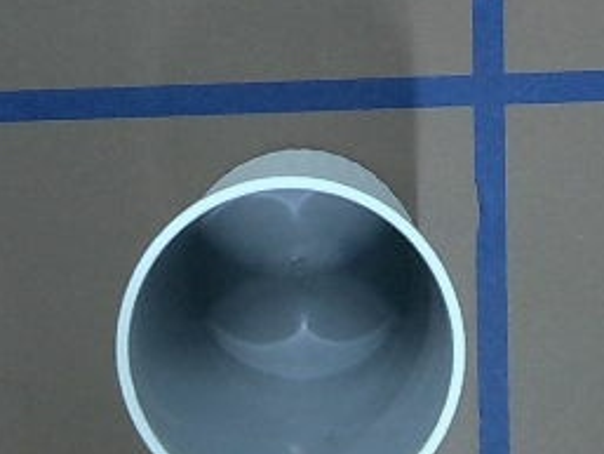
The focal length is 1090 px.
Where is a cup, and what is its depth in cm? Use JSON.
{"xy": [290, 335], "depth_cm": 35.2}
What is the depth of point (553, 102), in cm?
34.8
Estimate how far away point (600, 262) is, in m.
0.353
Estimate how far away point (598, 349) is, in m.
0.356
